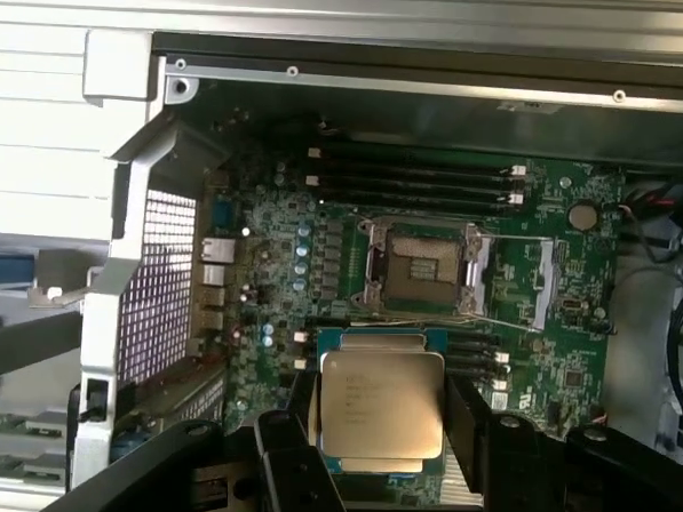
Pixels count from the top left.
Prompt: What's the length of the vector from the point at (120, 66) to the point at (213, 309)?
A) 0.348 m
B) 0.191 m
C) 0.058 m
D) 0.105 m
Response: B

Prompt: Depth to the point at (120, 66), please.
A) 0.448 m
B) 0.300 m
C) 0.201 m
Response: C

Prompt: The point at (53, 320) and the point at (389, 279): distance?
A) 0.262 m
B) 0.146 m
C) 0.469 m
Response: A

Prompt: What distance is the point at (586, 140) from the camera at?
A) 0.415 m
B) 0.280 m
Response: B

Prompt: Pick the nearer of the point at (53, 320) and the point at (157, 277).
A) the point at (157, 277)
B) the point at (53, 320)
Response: A

